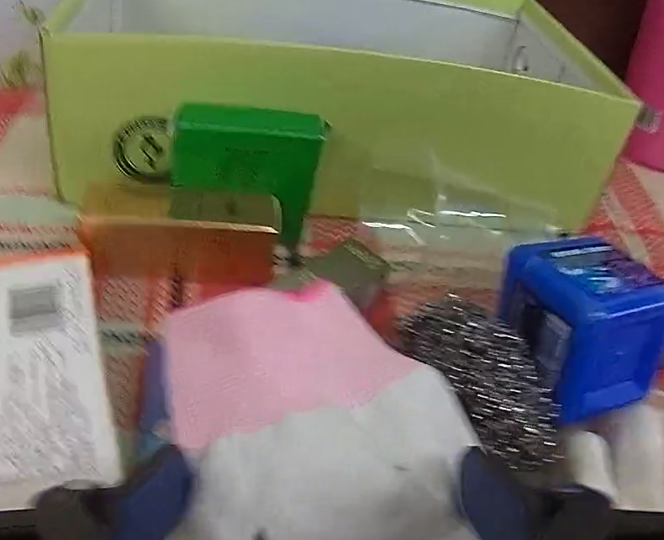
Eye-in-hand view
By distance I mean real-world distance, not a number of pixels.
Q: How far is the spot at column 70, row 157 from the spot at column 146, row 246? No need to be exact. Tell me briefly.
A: About 6 centimetres apart.
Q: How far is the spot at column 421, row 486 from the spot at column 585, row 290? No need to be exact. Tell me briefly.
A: About 11 centimetres apart.
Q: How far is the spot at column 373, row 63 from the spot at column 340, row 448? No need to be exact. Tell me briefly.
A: About 17 centimetres apart.
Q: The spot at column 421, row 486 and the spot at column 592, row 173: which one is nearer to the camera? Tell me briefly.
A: The nearer one is the spot at column 421, row 486.
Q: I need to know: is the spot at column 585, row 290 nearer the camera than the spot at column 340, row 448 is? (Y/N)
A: N
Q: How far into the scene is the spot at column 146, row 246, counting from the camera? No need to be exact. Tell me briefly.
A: Estimated at 24 centimetres.
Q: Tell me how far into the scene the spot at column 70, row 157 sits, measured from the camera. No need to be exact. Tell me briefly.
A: About 26 centimetres from the camera.
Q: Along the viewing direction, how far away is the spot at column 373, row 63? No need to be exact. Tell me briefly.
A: Close to 25 centimetres.
